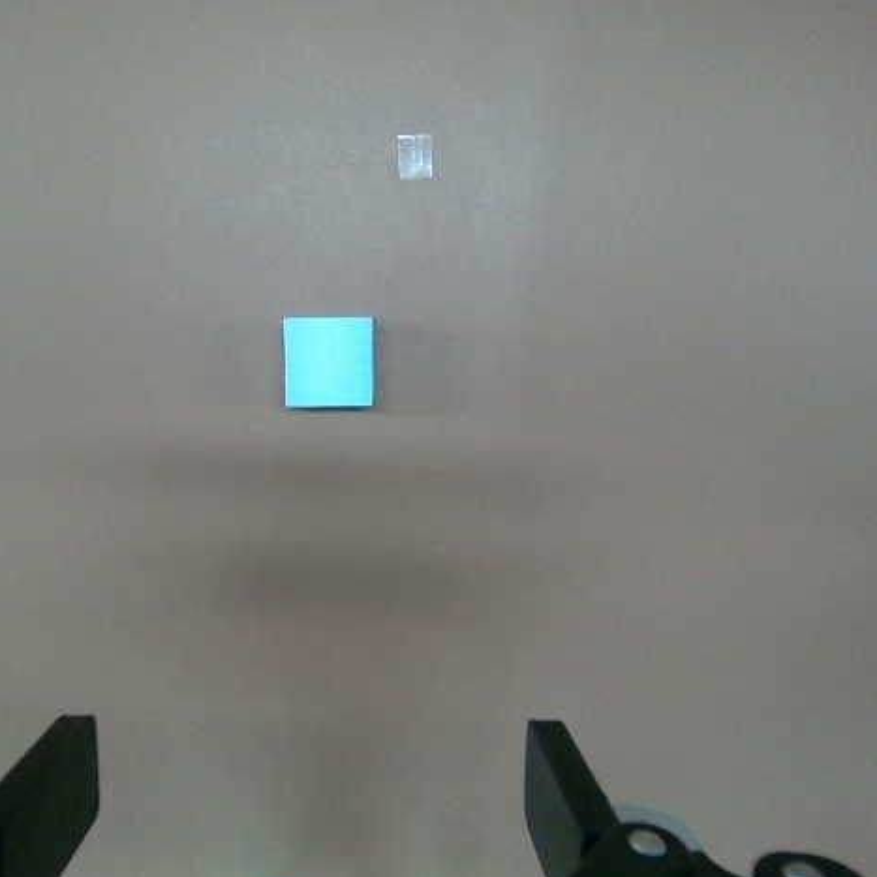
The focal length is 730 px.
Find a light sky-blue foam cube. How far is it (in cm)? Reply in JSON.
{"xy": [327, 348], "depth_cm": 49.7}
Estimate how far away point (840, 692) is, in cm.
60.5
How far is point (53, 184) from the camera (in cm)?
52.9
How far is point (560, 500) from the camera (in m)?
0.574
